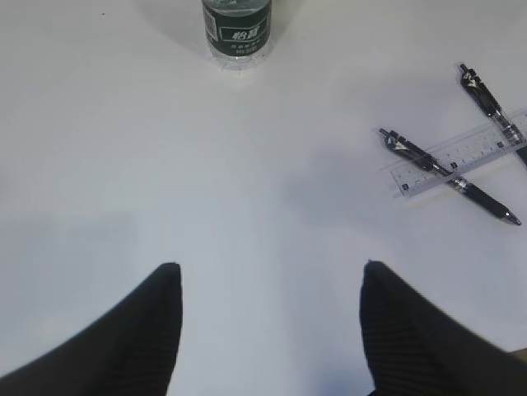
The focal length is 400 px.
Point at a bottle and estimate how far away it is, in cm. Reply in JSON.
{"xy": [237, 29], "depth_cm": 33.2}
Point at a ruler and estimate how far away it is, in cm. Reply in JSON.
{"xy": [469, 153], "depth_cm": 38.3}
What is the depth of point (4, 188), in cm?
35.4
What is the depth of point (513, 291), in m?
0.35
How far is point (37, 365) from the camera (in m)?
0.07
